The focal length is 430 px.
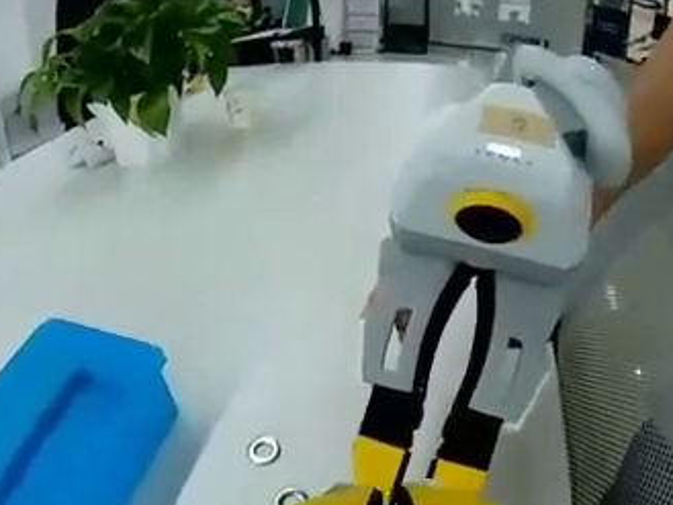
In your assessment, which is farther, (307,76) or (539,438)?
(307,76)

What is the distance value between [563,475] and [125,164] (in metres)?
0.77

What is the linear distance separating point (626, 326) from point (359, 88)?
3.275ft

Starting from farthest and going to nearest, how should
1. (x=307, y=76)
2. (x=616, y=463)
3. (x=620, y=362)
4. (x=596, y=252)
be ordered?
(x=307, y=76)
(x=596, y=252)
(x=620, y=362)
(x=616, y=463)

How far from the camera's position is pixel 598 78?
12.4 centimetres

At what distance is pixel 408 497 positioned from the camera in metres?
0.10

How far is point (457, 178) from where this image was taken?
0.412ft

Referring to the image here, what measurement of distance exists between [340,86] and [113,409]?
107.4 cm

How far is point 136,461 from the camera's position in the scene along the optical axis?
21.0 centimetres

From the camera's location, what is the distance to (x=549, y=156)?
11.7 cm

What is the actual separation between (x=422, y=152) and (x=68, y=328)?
0.27 metres

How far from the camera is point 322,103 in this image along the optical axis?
96.7cm

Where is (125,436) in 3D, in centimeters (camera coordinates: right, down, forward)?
(-12.0, 9.7, 20.3)

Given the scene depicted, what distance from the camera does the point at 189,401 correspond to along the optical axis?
0.875 ft

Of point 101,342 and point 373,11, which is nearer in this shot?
point 101,342

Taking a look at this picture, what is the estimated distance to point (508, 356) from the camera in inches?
6.13

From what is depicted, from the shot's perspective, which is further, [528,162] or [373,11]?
[373,11]

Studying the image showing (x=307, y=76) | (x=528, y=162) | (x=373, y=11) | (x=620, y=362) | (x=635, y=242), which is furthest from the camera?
(x=373, y=11)

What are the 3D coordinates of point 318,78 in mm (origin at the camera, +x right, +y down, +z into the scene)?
(-67, -546, 1281)

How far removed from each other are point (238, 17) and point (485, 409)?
70.6cm

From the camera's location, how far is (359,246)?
1.380ft

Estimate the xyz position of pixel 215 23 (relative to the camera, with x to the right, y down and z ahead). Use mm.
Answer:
(-195, -357, 588)

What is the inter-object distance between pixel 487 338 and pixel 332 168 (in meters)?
0.47
